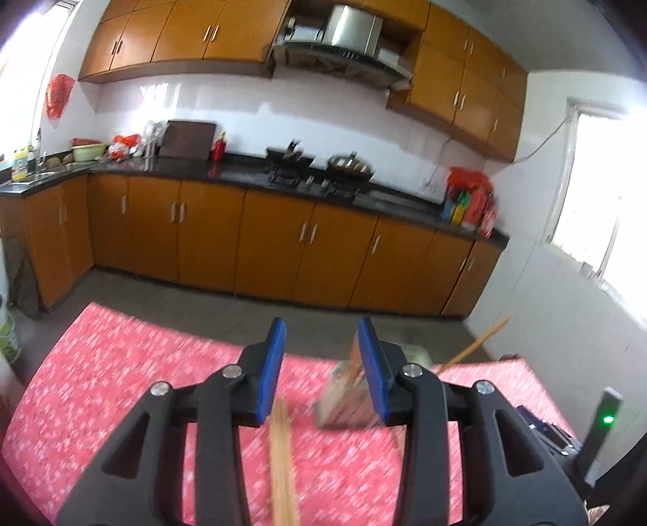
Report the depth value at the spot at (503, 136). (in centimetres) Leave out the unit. 141
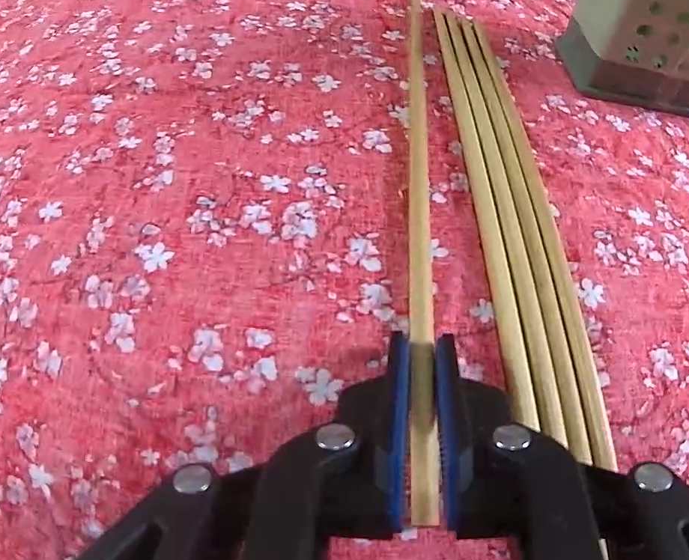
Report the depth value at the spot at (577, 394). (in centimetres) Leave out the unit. 12
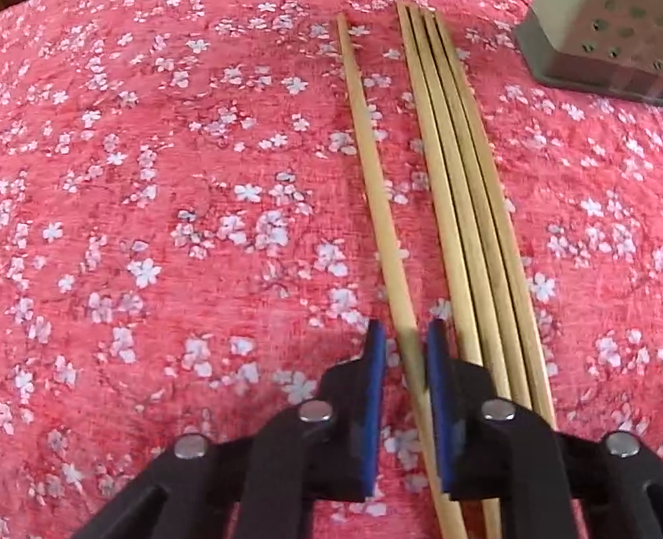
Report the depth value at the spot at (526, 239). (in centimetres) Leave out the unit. 15
